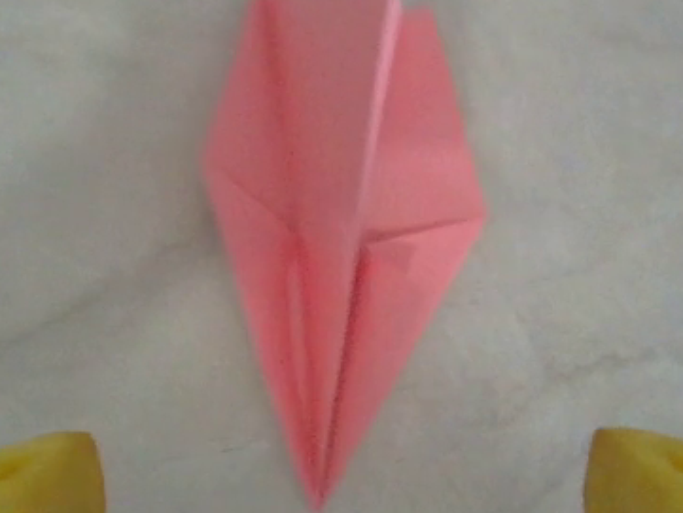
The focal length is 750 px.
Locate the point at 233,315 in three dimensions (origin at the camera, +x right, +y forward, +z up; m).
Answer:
(-0.042, 0.294, -0.022)

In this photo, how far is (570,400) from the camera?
32.0 cm

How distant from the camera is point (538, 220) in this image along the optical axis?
330 millimetres

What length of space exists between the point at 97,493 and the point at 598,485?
0.063m

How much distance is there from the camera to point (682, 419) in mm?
330

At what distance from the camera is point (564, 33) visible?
1.145 feet

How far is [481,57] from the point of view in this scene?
0.337m

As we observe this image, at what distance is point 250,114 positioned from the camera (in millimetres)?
291

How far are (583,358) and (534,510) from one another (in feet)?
0.215

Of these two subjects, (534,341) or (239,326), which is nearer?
(239,326)

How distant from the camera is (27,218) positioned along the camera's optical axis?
0.282 meters

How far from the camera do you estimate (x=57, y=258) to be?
28.2cm

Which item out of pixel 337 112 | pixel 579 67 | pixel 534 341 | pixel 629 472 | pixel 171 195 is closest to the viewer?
pixel 629 472

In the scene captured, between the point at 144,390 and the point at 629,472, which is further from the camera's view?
the point at 144,390

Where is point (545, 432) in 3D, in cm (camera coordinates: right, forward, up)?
(8.4, 31.5, -7.2)

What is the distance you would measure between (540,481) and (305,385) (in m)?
0.107

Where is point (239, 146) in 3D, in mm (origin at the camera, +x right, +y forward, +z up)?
(-40, 287, 43)

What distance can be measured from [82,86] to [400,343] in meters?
0.165

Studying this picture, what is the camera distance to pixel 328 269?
282 millimetres

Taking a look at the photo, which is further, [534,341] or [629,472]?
[534,341]

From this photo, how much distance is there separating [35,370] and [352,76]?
15.8 centimetres

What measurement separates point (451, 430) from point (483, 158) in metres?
0.117

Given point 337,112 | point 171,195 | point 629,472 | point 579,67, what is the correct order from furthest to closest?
point 579,67 > point 171,195 > point 337,112 > point 629,472
